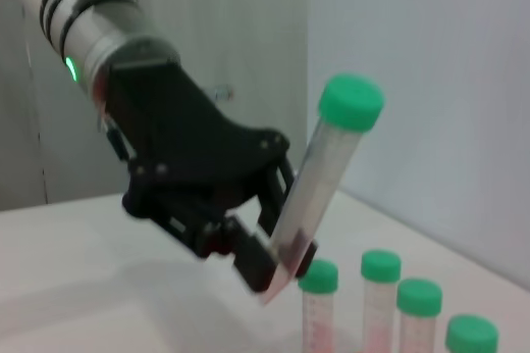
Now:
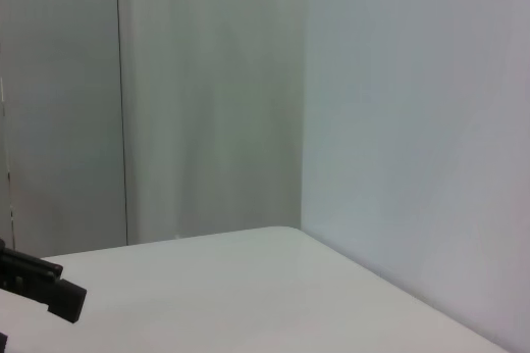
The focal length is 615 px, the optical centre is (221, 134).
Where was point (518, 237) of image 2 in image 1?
[474, 166]
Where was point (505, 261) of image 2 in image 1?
[464, 186]
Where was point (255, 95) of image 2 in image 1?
[265, 53]
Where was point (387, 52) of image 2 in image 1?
[375, 16]
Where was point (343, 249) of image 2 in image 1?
[341, 185]
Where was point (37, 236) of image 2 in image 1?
[70, 186]
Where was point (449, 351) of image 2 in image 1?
[420, 258]
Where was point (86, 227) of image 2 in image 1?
[114, 177]
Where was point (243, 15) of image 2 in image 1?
out of view
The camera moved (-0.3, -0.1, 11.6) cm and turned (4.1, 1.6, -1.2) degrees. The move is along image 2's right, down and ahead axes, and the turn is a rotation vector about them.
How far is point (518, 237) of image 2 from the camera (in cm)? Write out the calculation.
Same point in image 1: (474, 166)
Lens distortion: small
Corrected for the turn = (474, 166) rotated by (-4.1, -1.6, 1.2) degrees = (455, 215)
Shift in x = 455 − 518 = -63 px
Pixels from centre = 455 − 221 = 234 px
Depth = (focal length × move right − pixels from centre × move ahead) ÷ shift = (615 × (-0.3) − 234 × 11.6) ÷ (-63) = (-184.5 − 2714.4) ÷ (-63) = -2898.9 ÷ (-63) = 46.0 cm
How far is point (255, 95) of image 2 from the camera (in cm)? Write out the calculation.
Same point in image 1: (265, 53)
Lens distortion: small
Corrected for the turn = (265, 53) rotated by (-4.1, -1.6, 1.2) degrees = (249, 98)
Shift in x = 249 − 255 = -6 px, too small to triangulate
Depth ≈ 91.3 cm
